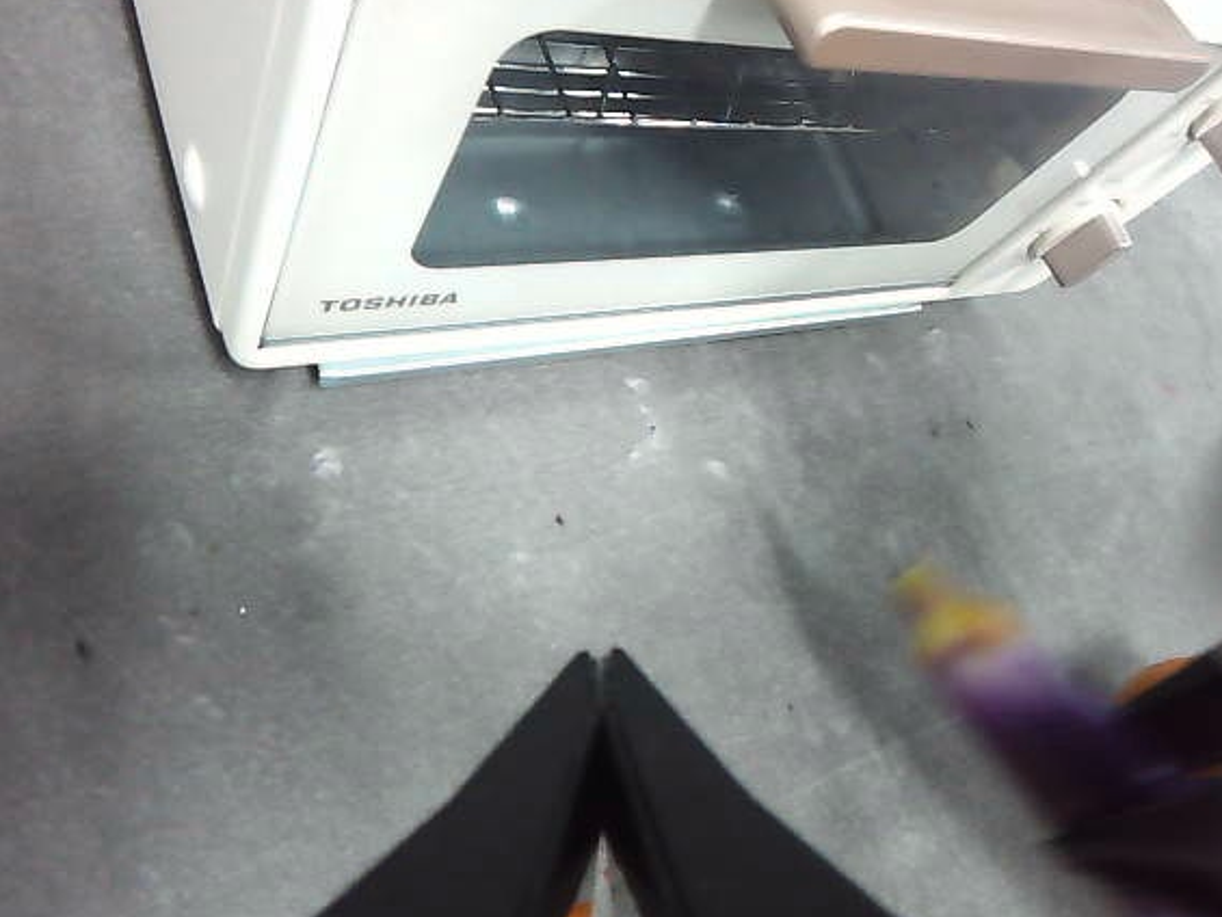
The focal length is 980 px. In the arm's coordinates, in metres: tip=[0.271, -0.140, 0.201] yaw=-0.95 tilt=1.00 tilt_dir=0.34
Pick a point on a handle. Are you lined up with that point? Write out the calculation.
Handle: pixel (861, 11)
Where the gripper would land, going straight down: (347, 902)
Error right in the image ≈ 0.044 m
Error up in the image ≈ 0.130 m
Image right, in the arm's axes = (cos(yaw), sin(yaw)) = (cos(-0.95), sin(-0.95)) = (0.582, -0.813)
Image up, in the arm's axes = (-sin(yaw), cos(yaw)) = (0.813, 0.582)
Move = error right × image right + error up × image up = 0.044 × (0.582, -0.813) + 0.130 × (0.813, 0.582) = (0.131, 0.040) m
New position = tip + move = (0.271, -0.140) + (0.131, 0.040) = (0.402, -0.100) m
Distance to move = √(0.131² + 0.040²) = 0.137 m
Lined up (within 0.02 m)? 0.137 ≥ 0.02, so no
